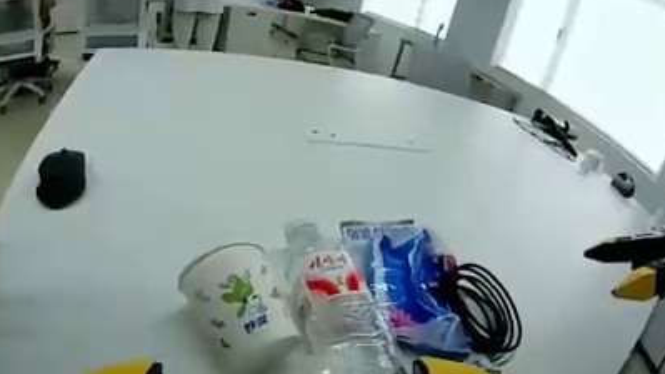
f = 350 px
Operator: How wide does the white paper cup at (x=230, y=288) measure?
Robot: I'd put it at 2.4 in.
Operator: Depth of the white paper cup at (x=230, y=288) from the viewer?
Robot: Somewhere near 9.2 in.
